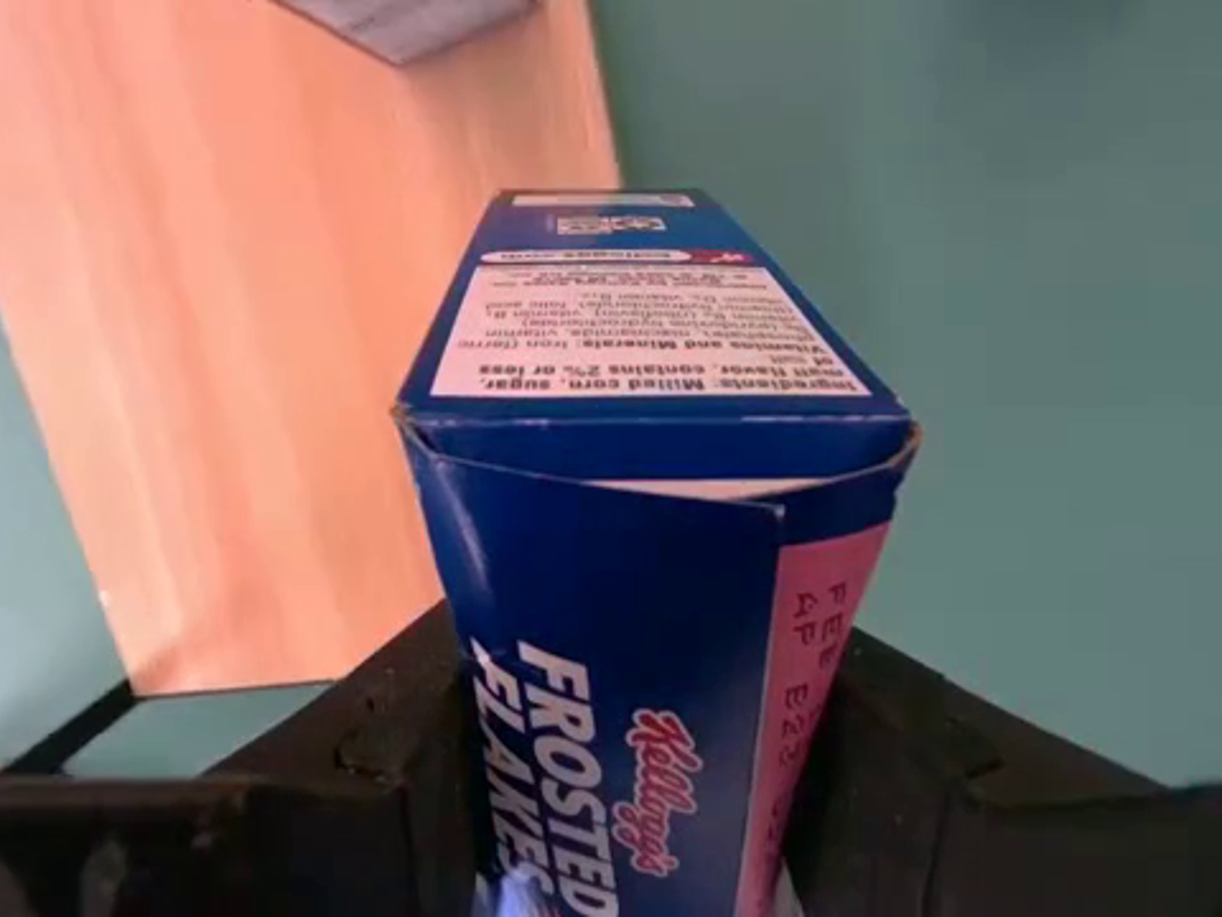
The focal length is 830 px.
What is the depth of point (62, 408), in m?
0.26
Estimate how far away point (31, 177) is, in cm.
24.3
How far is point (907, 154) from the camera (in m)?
0.24
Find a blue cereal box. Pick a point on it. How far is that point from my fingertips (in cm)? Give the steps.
Where the fingertips would meet: pixel (621, 611), depth ≈ 11.0 cm
Blue cereal box: pixel (658, 436), depth ≈ 6.1 cm
Forward = object depth − fingertip depth = 6.1 − 11.0 = -4.9 cm
Right of the fingertips ≈ -0.2 cm
Down from the fingertips ≈ -2.1 cm
Total distance = √(forward² + right² + down²) = √((-4.9)² + (-0.2)² + (-2.1)²) = 5.3 cm
